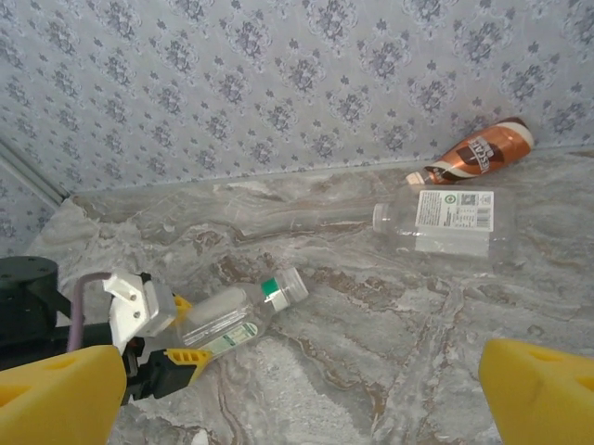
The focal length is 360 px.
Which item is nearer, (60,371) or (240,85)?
(60,371)

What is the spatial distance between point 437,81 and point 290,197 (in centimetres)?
27.8

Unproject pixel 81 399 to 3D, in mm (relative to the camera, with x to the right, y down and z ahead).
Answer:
(-47, 38, 77)

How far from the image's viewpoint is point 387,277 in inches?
18.05

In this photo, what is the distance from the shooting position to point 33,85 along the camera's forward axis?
62.0cm

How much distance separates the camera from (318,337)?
1.420ft

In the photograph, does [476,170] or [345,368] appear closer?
[345,368]

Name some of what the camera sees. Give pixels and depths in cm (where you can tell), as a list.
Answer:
- white-labelled bottle [445, 218]: 42.8 cm
- clear bottle [237, 320]
- brown-labelled bottle [483, 153]: 47.6 cm

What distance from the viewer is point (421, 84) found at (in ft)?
1.625

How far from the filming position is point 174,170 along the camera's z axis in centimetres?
72.4

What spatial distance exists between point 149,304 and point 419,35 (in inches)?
17.24

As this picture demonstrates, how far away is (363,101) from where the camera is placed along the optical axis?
1.744 ft

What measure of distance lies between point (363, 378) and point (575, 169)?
394mm

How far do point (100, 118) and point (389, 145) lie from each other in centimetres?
51.3

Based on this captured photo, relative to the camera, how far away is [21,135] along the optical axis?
2.385 feet

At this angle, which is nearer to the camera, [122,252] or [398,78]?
[398,78]

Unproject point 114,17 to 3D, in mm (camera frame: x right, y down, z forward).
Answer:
(-256, -287, 499)

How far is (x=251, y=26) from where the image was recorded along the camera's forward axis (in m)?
0.476
